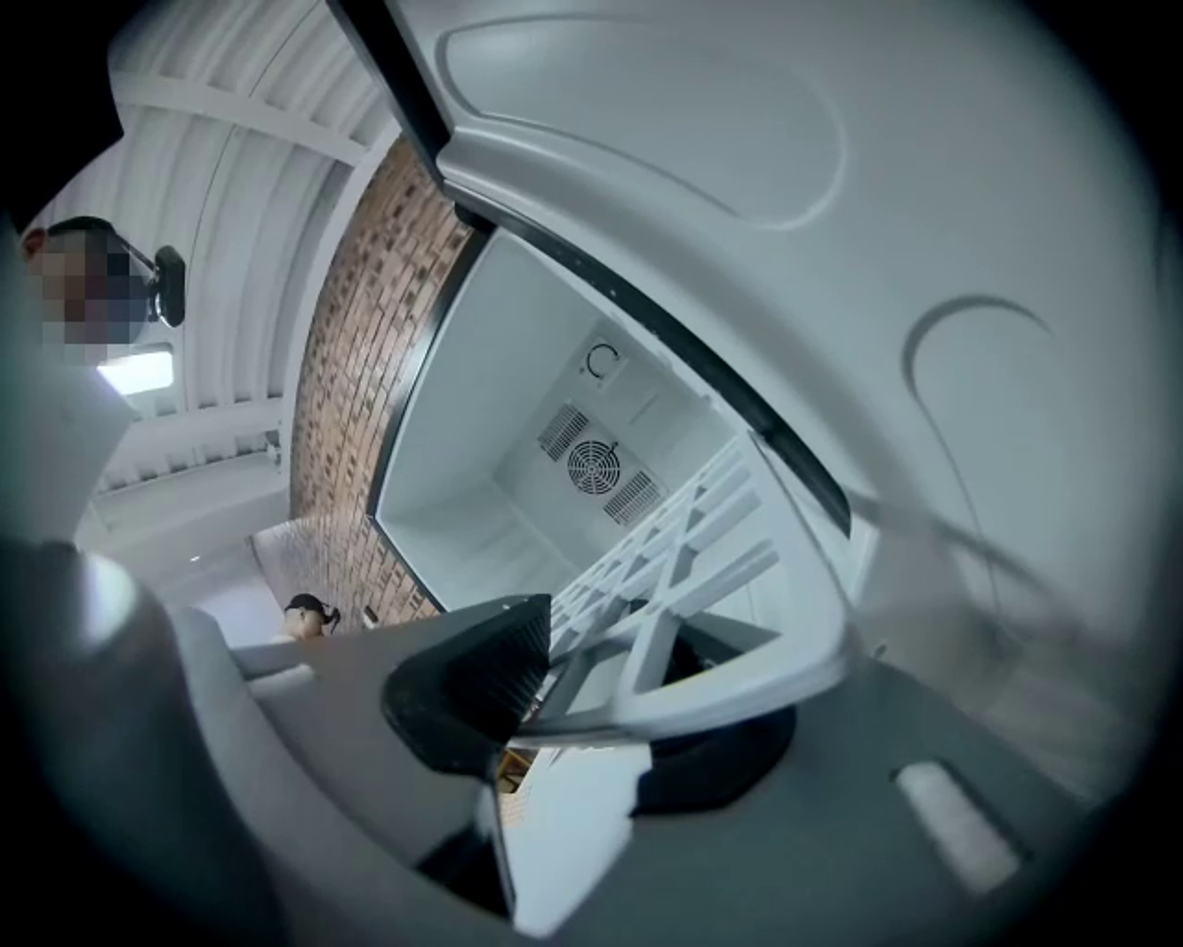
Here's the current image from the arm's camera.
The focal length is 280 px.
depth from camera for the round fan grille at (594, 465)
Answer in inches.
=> 15.9 in
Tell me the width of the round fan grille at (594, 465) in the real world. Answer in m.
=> 0.078 m
